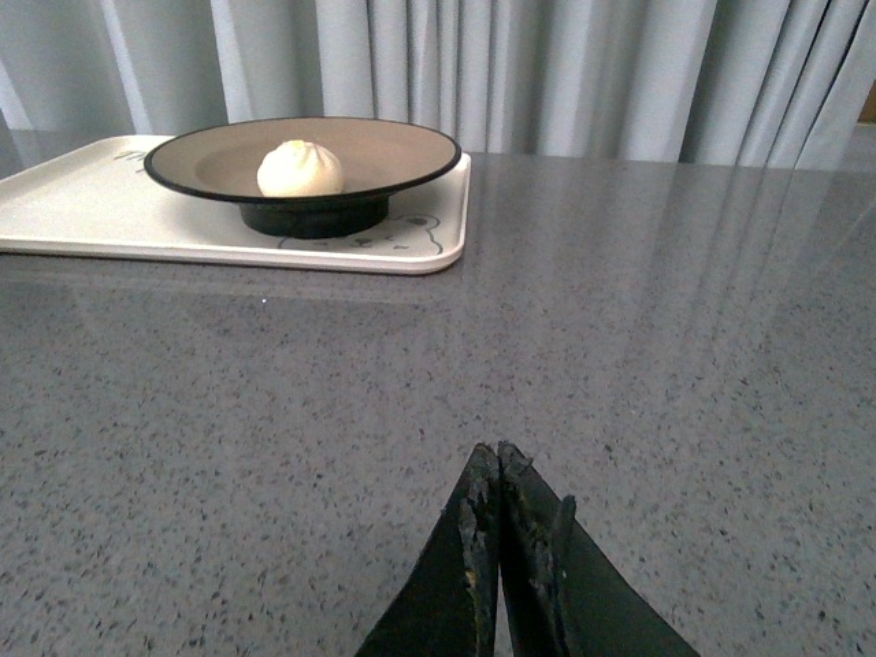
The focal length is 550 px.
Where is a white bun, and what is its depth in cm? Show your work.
Location: (299, 167)
Opposite edges: (259, 168), (341, 168)
Size in the image = 341 - 259 = 82 px
True size ~ 5.7 cm
Distance from the camera = focal length * true size / size in the image = 550 * 5.7 / 82 = 38.2 cm
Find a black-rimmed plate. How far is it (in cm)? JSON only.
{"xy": [398, 149], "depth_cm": 46.7}
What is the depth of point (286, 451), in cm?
21.9
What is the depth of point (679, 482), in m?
0.21
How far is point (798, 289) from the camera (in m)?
0.36
